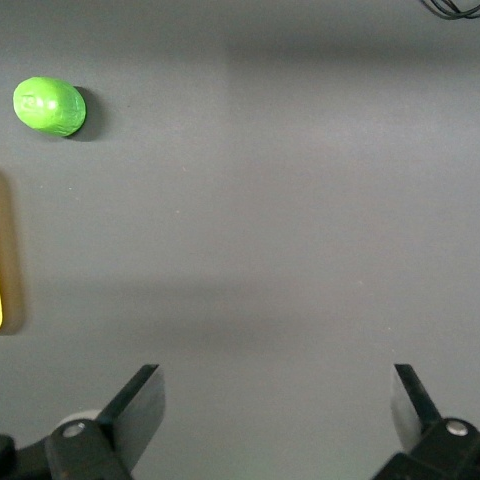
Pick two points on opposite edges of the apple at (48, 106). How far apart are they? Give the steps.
Real size: about 7.0 cm
Edge pixels: (42, 131), (57, 79)
Apparent size = sqrt((57 - 42)^2 + (131 - 79)^2) = 54 px
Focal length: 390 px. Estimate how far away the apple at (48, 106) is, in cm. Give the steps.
Depth = focal length * real size / apparent size = 390 * 7.0 / 54 = 50.6 cm
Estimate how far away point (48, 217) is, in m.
0.576
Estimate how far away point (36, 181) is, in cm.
56.8
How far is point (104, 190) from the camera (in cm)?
56.8
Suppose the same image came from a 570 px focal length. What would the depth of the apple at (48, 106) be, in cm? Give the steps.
Depth = focal length * real size / apparent size = 570 * 7.0 / 54 = 73.9 cm
